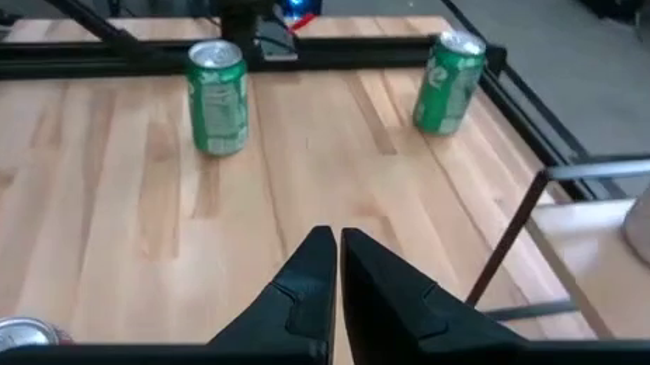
### Flicking between left and right images of a stereo camera here, which would appear to jump more: the green Sprite can seen at [216, 65] or the grey-white can seen at [14, 332]?
A. the grey-white can B. the green Sprite can
A. the grey-white can

### Which wording, farther from or closer to, turns 'the green Sprite can seen at [216, 65] is ___ the lens than the grey-white can seen at [14, 332]' into an incorrect statement?
A. farther from B. closer to
B. closer to

### After a quarter turn clockwise of the image, which of the grey-white can seen at [14, 332] or the green Sprite can seen at [216, 65] lies closer to the left edge?
A. the grey-white can B. the green Sprite can
A. the grey-white can

### After a horizontal flip of the picture, would the green Sprite can seen at [216, 65] sit further to the right or left than the grey-white can seen at [14, 332]?
A. left B. right
A. left

